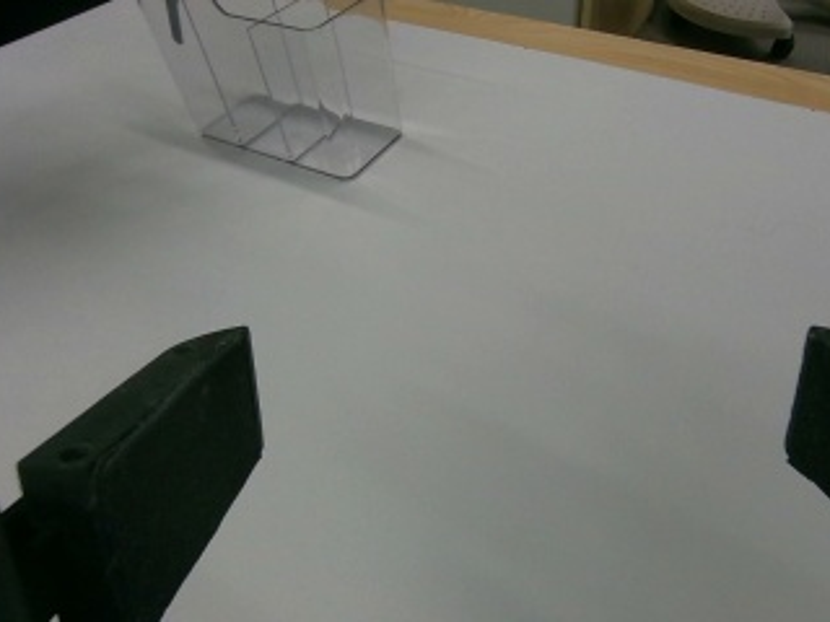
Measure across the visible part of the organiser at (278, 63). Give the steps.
Actual span ~ 13.1 cm
Edges: (180, 89), (395, 89)
Span in the image = 395 - 180 = 215 px
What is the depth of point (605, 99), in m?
0.367
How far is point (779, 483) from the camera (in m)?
0.194
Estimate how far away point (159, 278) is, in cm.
27.7
